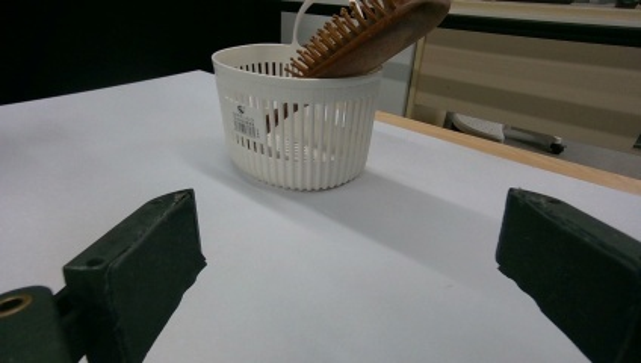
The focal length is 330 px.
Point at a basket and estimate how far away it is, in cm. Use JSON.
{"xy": [297, 120], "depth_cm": 25.3}
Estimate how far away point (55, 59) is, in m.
1.14
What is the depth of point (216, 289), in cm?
19.6
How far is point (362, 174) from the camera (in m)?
0.32
